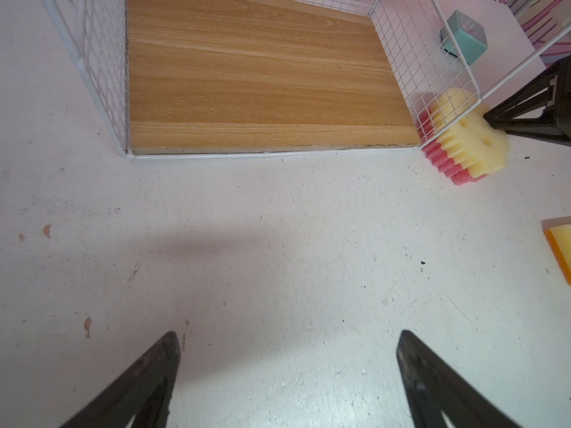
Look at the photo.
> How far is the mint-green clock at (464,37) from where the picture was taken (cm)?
The z-distance from the camera to the mint-green clock at (464,37) is 36.2 centimeters.
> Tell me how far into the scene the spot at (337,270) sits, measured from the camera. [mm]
Looking through the camera, the spot at (337,270) is about 207 millimeters away.
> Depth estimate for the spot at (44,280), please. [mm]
Along the camera's viewing axis, the spot at (44,280) is 148 millimeters out.
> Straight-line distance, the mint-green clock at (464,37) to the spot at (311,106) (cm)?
As the crow flies, the mint-green clock at (464,37) to the spot at (311,106) is 31.8 centimeters.
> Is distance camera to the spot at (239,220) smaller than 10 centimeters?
No.
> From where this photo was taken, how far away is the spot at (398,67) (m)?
Seen from the camera, the spot at (398,67) lies at a depth of 0.327 meters.
